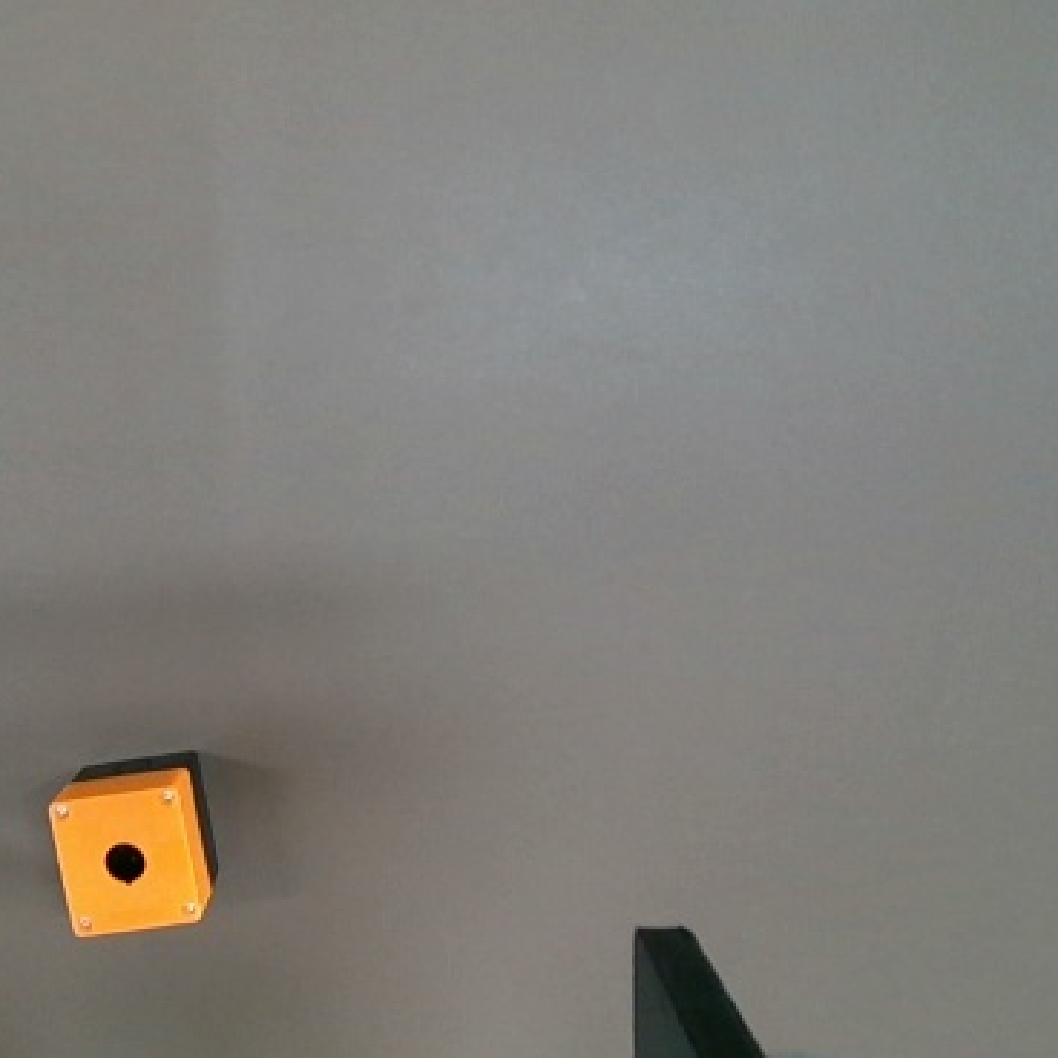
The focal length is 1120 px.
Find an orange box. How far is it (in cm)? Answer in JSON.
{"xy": [133, 840], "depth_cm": 60.1}
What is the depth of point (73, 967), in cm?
68.1
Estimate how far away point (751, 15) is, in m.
0.597
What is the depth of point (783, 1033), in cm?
67.4
